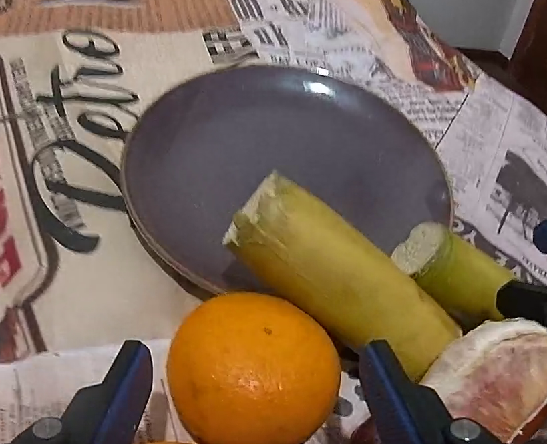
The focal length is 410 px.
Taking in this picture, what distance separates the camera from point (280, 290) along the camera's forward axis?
0.507ft

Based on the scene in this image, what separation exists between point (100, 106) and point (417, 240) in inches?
9.82

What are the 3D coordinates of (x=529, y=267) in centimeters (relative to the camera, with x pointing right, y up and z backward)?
(17.1, -2.8, -23.4)

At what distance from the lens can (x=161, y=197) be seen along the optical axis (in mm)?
211

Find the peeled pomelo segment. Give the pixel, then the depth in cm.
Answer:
(497, 380), 12.1 cm

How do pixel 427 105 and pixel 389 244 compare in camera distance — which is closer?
pixel 389 244

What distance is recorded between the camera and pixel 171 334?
17.3 cm

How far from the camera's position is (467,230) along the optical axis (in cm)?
24.4

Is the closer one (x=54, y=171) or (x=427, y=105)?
(x=54, y=171)

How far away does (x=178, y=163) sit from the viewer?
233mm

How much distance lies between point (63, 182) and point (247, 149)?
11.5 centimetres

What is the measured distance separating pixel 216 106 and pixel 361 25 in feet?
0.80

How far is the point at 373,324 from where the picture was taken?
0.15 m

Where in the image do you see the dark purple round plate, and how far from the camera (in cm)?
(257, 147), 25.6 cm

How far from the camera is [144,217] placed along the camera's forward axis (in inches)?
7.61

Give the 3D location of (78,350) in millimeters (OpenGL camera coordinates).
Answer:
(-85, -55, -158)

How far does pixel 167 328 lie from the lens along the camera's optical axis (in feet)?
0.57

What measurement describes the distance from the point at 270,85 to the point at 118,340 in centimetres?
19.9

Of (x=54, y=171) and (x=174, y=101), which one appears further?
(x=174, y=101)
